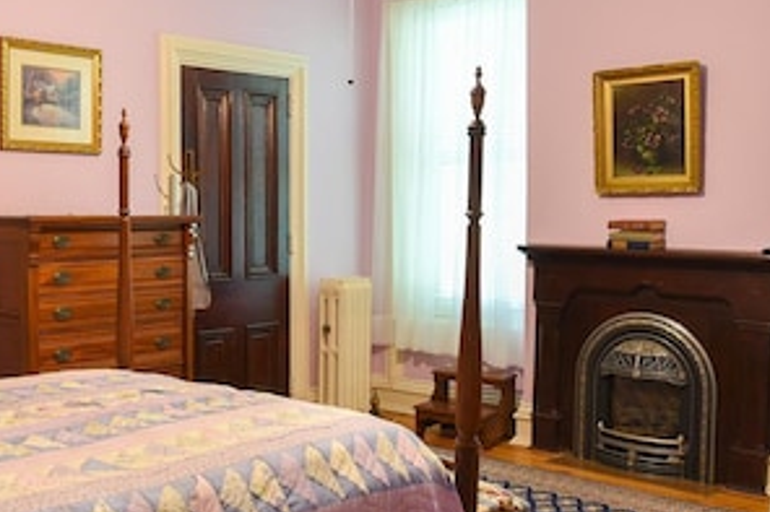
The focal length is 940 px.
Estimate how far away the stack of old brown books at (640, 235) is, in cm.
476.6
